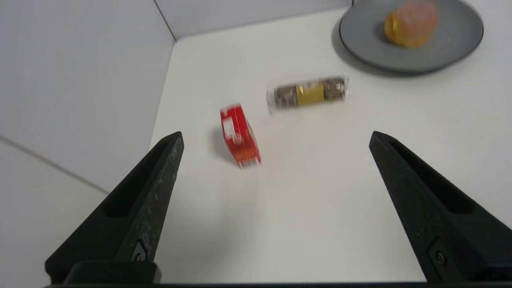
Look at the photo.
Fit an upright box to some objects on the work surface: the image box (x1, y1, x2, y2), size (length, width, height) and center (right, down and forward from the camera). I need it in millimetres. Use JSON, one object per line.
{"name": "red box", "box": [220, 104, 261, 168], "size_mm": [49, 35, 90], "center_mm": [-18, -5, 367]}
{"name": "wrapped snack bar", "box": [267, 76, 348, 111], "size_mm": [129, 39, 34], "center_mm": [82, -82, 422]}

